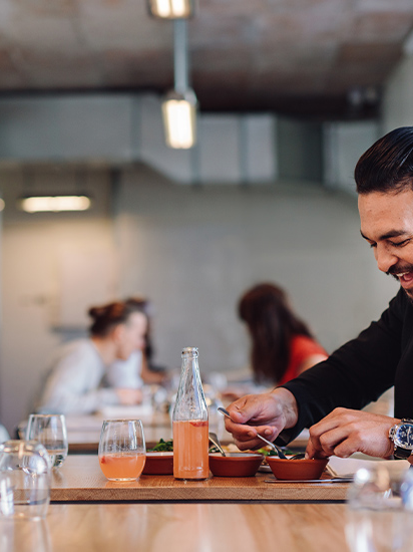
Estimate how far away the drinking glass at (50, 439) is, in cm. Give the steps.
Endpoints: (53, 414), (53, 466)
Real size ≈ 11.3 cm
Size in the image = 466 - 414 = 52 px
Focal length ≈ 760 px
Depth = focal length * real size / size in the image = 760 * 11.3 / 52 = 165.2 cm
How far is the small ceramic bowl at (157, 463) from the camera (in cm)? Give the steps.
Endpoints: (142, 470), (173, 470)
Real size ≈ 6.2 cm
Size in the image = 173 - 142 = 31 px
Depth = focal length * real size / size in the image = 760 * 6.2 / 31 = 152.0 cm
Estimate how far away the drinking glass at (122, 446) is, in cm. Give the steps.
Endpoints: (122, 419), (122, 481)
Real size ≈ 11.5 cm
Size in the image = 481 - 419 = 62 px
Depth = focal length * real size / size in the image = 760 * 11.5 / 62 = 141.0 cm
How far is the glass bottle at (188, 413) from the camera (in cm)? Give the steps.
Endpoints: (189, 347), (191, 479)
Real size ≈ 25.3 cm
Size in the image = sqrt((191 - 189)^2 + (479 - 347)^2) = 132 px
Depth = focal length * real size / size in the image = 760 * 25.3 / 132 = 145.7 cm
